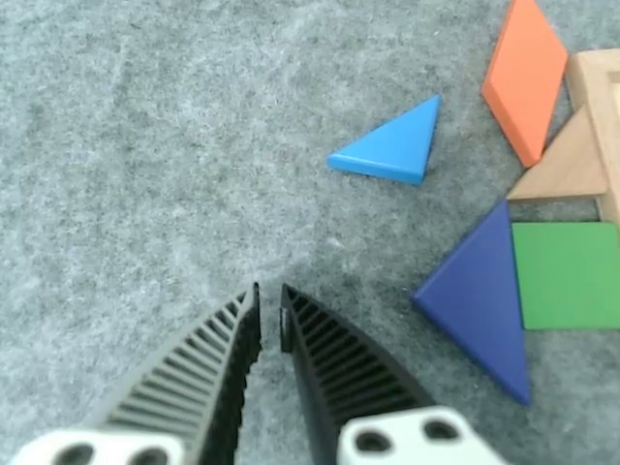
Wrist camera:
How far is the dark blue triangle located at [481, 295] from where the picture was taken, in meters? around 0.144 m
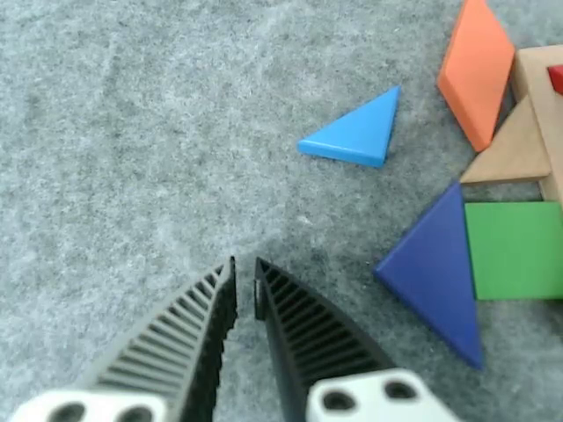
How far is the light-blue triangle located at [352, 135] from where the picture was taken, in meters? around 0.160 m
